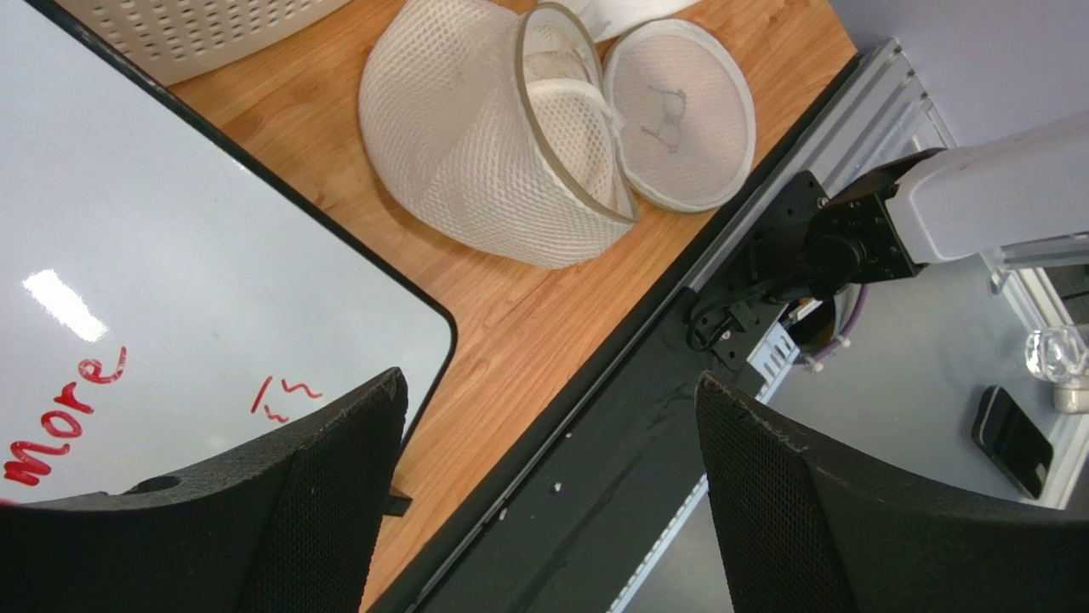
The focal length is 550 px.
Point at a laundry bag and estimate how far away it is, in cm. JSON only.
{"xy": [485, 140], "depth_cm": 29.8}
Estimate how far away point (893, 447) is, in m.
0.556
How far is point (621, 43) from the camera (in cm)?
43.4
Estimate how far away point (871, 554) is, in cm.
6.6
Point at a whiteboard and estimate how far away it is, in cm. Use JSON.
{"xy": [152, 256], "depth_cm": 20.5}
